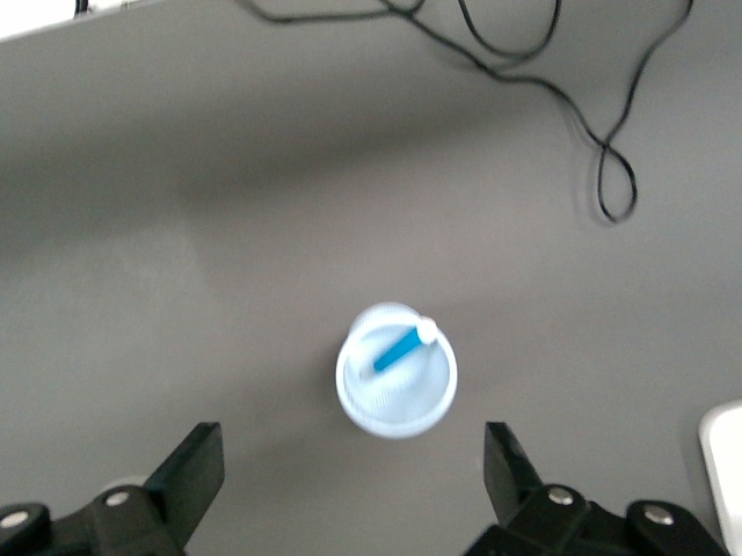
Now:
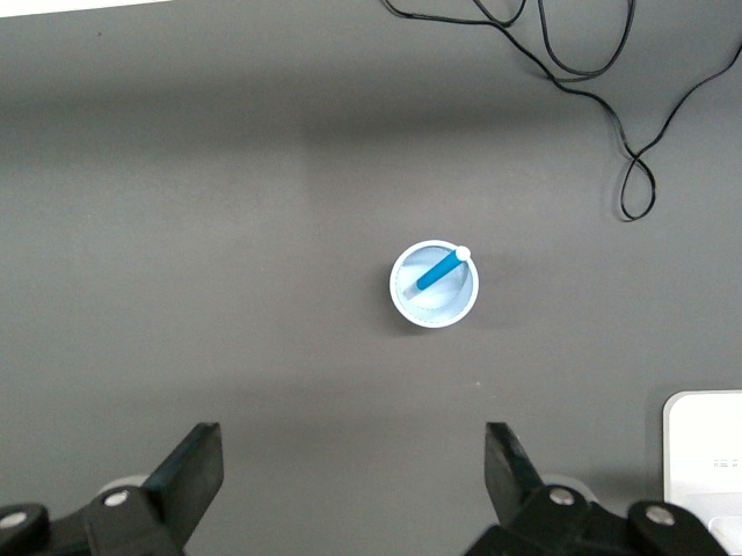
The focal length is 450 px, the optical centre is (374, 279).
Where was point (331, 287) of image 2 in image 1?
[265, 389]
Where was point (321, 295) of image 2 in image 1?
[255, 402]
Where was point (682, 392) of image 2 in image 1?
[715, 407]
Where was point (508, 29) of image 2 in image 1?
[416, 16]
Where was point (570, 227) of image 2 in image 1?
[546, 246]
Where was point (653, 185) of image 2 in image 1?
[631, 175]
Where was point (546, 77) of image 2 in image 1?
[476, 67]
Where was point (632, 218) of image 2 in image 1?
[615, 219]
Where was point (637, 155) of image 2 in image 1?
[604, 142]
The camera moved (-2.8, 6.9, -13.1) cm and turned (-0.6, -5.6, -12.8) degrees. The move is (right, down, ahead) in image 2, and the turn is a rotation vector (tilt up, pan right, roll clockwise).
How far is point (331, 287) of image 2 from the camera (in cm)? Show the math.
In image 1: (265, 389)
Lens distortion: small
Without the rotation = (265, 389) rotated by (0.6, 5.6, 12.8) degrees = (290, 360)
Parallax in y = 360 - 287 = 73 px
Pixels from centre = 360 - 279 = 81 px
Depth = (focal length * move down - pixels from centre * move ahead) / parallax = (450 * 6.9 - 81 * (-13.1)) / 73 = (3105 - (-1061.1)) / 73 = 4166.1 / 73 = 57.1 cm
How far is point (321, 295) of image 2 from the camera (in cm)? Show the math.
In image 1: (255, 402)
Lens distortion: small
Without the rotation = (255, 402) rotated by (0.6, 5.6, 12.8) degrees = (278, 370)
Parallax in y = 370 - 295 = 75 px
Pixels from centre = 370 - 279 = 91 px
Depth = (focal length * move down - pixels from centre * move ahead) / parallax = (450 * 6.9 - 91 * (-13.1)) / 75 = (3105 - (-1192.1)) / 75 = 4297.1 / 75 = 57.3 cm
